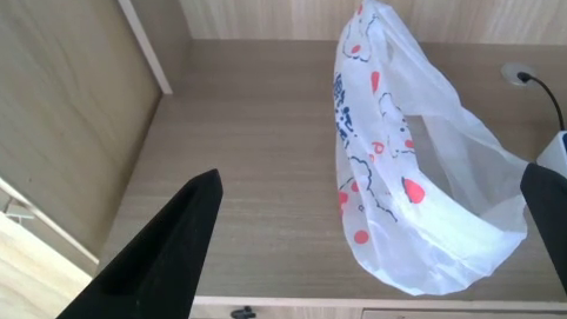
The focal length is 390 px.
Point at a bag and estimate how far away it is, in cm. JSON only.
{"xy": [432, 238], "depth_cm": 39.8}
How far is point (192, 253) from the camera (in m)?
0.102
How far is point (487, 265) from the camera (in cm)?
40.0
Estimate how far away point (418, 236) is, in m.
0.414
